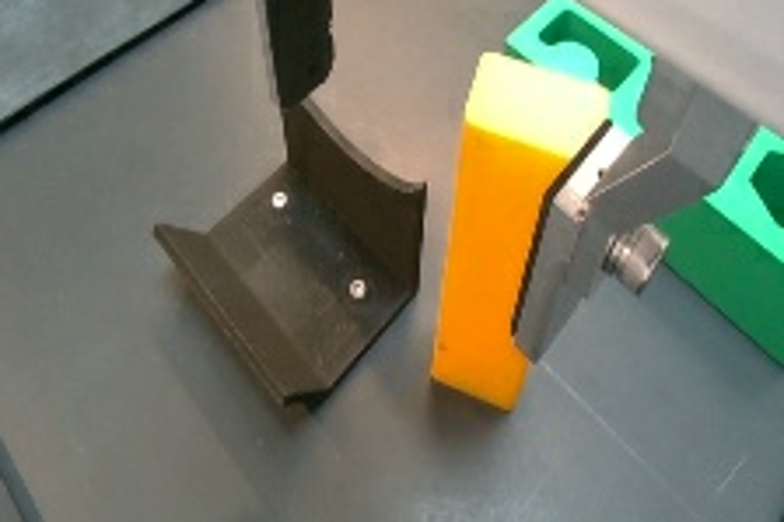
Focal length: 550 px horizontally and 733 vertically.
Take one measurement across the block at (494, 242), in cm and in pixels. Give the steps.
Real size ≈ 14.7 cm
Edges: (450, 384), (549, 70)
Size in pixels = √((549 − 450)² + (384 − 70)²) = 329 px
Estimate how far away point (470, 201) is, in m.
0.218
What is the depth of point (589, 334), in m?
0.330
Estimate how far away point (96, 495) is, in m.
0.288
